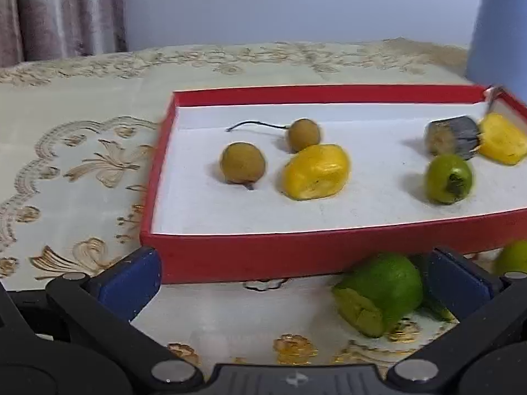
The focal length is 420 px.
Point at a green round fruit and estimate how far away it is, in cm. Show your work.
Pixel: (448, 179)
Opposite edges: (446, 204), (452, 153)
Apparent size = sqrt((452 - 446)**2 + (204 - 153)**2) = 51 px
Actual size ~ 3.4 cm
Distance = focal length * actual size / apparent size = 420 * 3.4 / 51 = 28.0 cm
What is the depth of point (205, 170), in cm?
29.7
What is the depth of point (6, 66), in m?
0.691
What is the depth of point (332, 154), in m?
0.273
